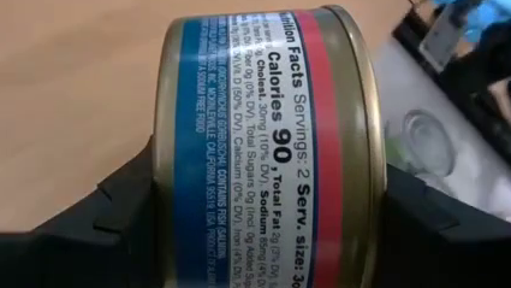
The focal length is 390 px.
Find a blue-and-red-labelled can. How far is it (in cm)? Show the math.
Location: (271, 146)
Opposite edges: (154, 164), (383, 151)
Size in pixels = √((383 − 154)² + (164 − 151)²) = 229 px
True size ≈ 4.4 cm
Depth = focal length × true size / size in pixels = 390 × 4.4 / 229 = 7.5 cm
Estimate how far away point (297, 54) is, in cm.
8.2
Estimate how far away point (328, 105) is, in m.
0.076
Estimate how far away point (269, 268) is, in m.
0.074
